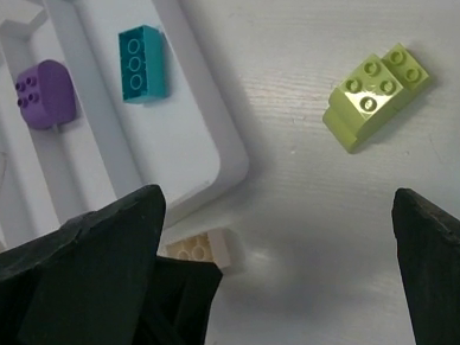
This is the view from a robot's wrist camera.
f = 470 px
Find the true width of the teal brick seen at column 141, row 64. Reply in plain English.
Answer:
Maybe 3.9 centimetres.
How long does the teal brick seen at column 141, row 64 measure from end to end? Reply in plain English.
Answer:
Looks like 6.7 centimetres.
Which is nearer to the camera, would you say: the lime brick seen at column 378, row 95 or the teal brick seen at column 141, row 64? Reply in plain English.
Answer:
The lime brick is the nearer one.
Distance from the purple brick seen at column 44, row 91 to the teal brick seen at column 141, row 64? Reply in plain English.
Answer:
It's about 10.9 centimetres.
